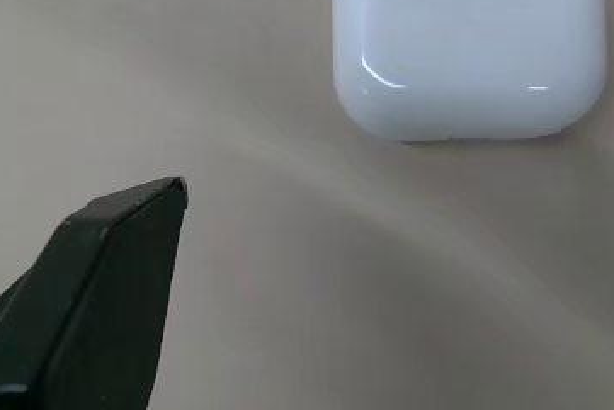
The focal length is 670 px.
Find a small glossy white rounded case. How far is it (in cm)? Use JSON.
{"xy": [477, 50], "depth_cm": 11.0}
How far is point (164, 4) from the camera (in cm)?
13.8
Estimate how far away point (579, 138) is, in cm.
12.2
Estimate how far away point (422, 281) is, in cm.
12.2
